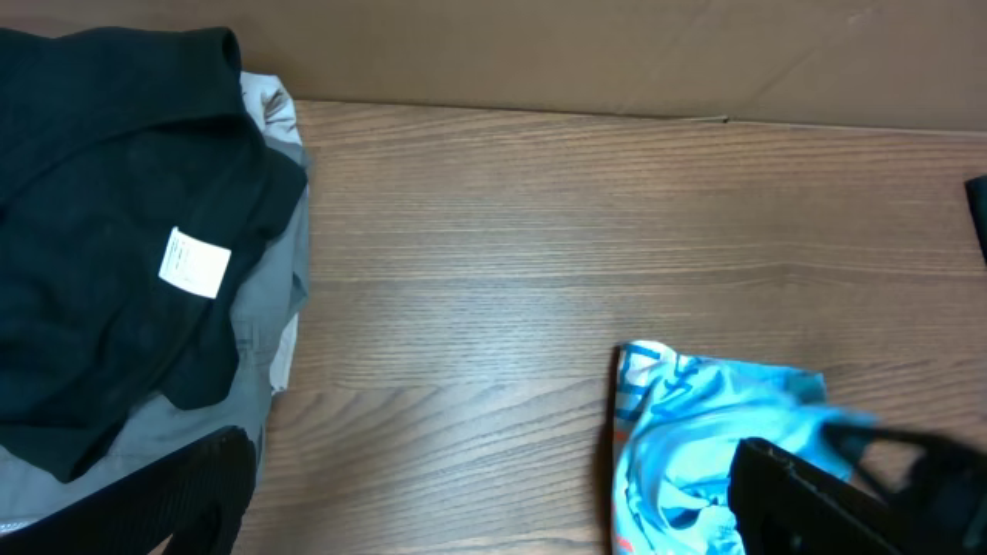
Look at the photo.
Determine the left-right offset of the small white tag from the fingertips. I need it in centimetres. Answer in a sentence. For the fingers to line up with the small white tag, the hand should shift 14.9 cm to the left.
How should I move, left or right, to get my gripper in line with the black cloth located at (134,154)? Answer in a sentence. Relative to the gripper, the black cloth located at (134,154) is on the left.
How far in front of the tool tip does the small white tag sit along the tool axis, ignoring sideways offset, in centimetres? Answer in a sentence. In the gripper's forward direction, the gap from the tips to the small white tag measures 15.4 cm.
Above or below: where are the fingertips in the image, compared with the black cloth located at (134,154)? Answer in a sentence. In the image, the fingertips are below the black cloth located at (134,154).
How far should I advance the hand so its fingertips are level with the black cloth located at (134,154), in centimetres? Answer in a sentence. Only counting the approach direction, the black cloth located at (134,154) is forward of the fingertip plane by 18.5 cm.
